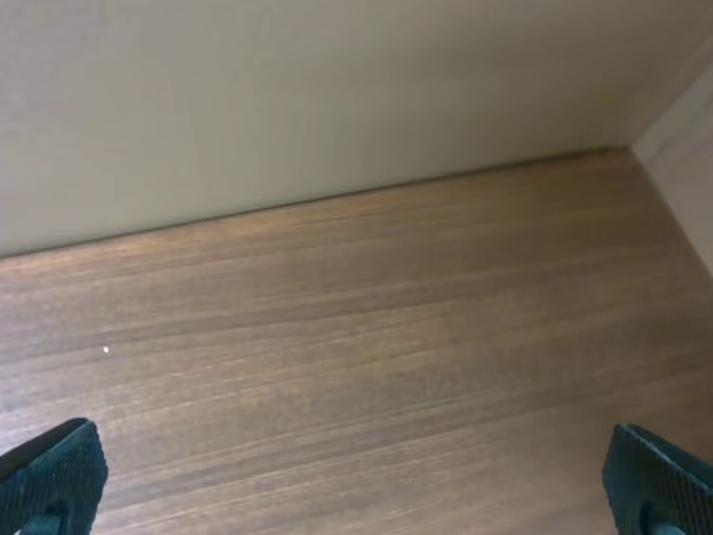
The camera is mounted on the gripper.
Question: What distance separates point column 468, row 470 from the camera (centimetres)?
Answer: 44.1

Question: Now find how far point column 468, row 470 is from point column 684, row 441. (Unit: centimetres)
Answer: 21.2

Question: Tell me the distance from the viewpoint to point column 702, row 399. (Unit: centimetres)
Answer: 50.0

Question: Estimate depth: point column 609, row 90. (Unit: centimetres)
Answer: 51.4

